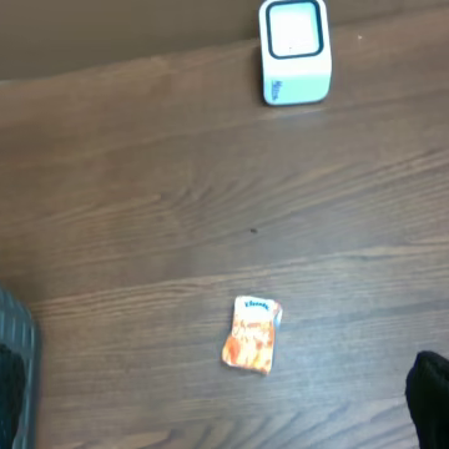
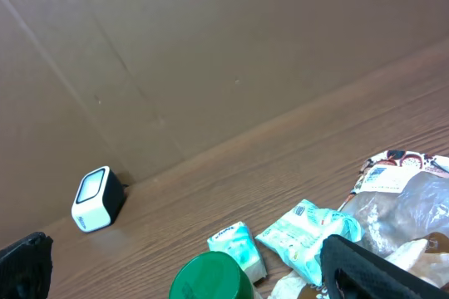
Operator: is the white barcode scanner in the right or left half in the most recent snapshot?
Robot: left
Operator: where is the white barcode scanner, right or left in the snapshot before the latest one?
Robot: right
